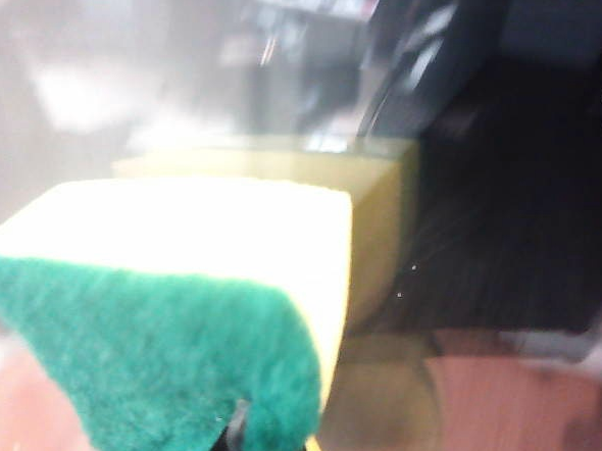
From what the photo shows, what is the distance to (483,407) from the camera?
56.9 centimetres

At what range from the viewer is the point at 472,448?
0.524m

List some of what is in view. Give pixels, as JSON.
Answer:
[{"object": "glass", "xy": [510, 178]}]

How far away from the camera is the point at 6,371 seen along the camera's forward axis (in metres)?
0.540

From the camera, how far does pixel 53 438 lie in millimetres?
485

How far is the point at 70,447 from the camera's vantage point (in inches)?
18.84

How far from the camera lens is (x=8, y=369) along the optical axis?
21.33 inches

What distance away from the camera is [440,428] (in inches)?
21.27

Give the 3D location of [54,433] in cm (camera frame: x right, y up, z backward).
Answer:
(-25.3, -21.4, -48.9)

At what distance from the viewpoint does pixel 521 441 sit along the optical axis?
53.6cm
